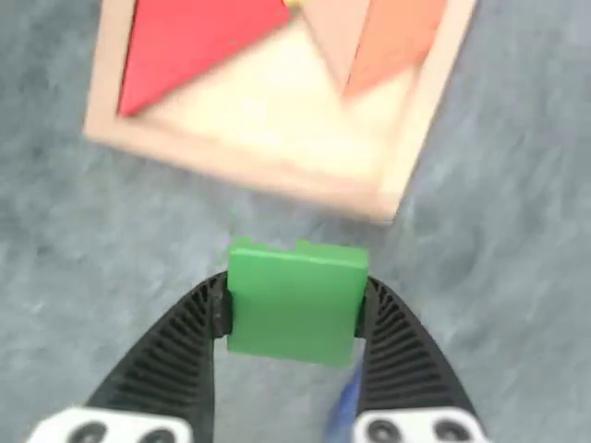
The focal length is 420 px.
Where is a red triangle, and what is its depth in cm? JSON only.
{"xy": [181, 37], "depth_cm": 14.2}
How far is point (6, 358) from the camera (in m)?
0.183
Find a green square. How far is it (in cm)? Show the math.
Pixel: (296, 299)
Edges: (231, 292), (358, 308)
Apparent span = √((358 - 231)² + (308 - 292)²) = 128 px
Actual span ≈ 3.8 cm
Distance from the camera = focal length · actual span / apparent span = 420 · 3.8 / 128 = 12.5 cm
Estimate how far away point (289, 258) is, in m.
0.118
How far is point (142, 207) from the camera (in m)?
0.169
